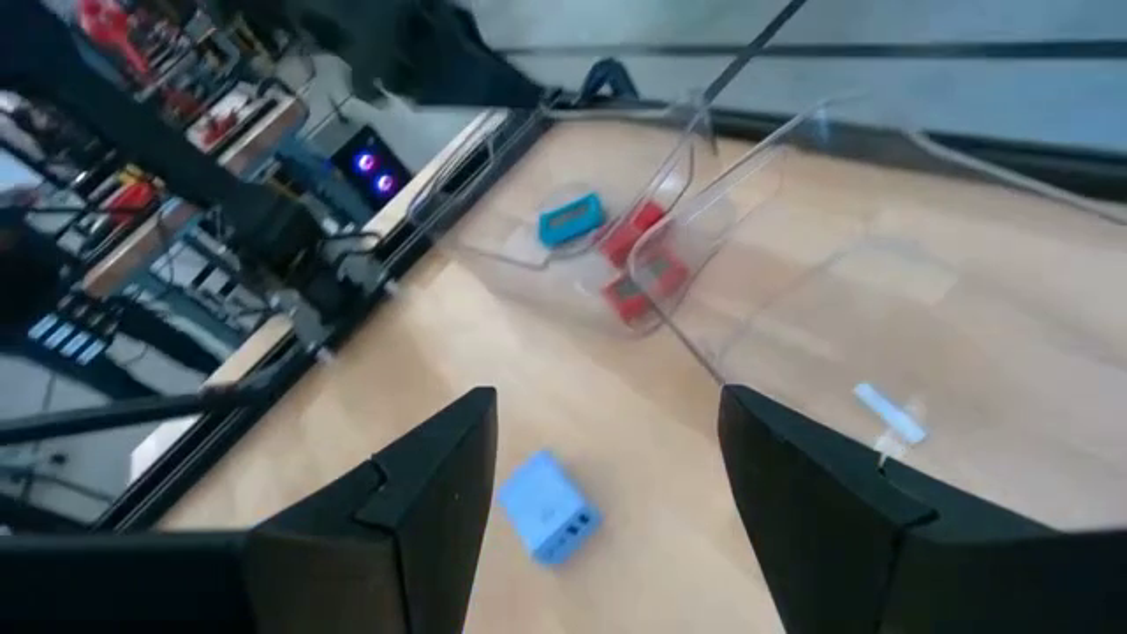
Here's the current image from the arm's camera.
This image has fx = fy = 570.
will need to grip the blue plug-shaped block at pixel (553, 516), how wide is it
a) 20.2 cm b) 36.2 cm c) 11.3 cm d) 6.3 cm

d) 6.3 cm

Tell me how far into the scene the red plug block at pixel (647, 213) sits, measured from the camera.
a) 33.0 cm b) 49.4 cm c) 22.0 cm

b) 49.4 cm

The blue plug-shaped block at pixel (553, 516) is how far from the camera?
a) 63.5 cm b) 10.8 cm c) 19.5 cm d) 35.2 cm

d) 35.2 cm

